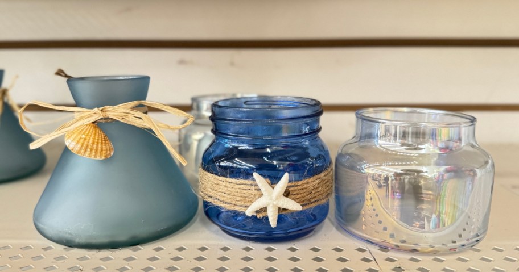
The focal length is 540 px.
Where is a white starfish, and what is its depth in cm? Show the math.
Position in the image: (272, 199)
Endpoints: (255, 214), (287, 172)
Size in pixels = sqrt((287 - 255)^2 + (214 - 172)^2) = 53 px
Real size ≈ 3.7 cm
Depth = focal length * real size / size in pixels = 540 * 3.7 / 53 = 37.7 cm
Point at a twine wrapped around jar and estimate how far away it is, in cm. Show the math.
Position in the image: (252, 192)
Endpoints: (201, 192), (332, 190)
Size in pixels = sqrt((332 - 201)^2 + (192 - 190)^2) = 131 px
Real size ≈ 9.5 cm
Depth = focal length * real size / size in pixels = 540 * 9.5 / 131 = 39.2 cm
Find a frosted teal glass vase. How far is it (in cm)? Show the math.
Position in the image: (115, 181)
Endpoints: (107, 247), (127, 77)
Size in pixels = sqrt((127 - 107)^2 + (247 - 77)^2) = 171 px
Real size ≈ 12.7 cm
Depth = focal length * real size / size in pixels = 540 * 12.7 / 171 = 40.1 cm
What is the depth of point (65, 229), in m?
0.39
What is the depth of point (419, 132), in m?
0.39
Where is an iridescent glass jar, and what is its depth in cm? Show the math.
Position in the image: (414, 180)
Endpoints: (336, 161), (490, 200)
Size in pixels = sqrt((490 - 336)^2 + (200 - 161)^2) = 159 px
Real size ≈ 11.5 cm
Depth = focal length * real size / size in pixels = 540 * 11.5 / 159 = 39.1 cm
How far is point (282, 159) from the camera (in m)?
0.39
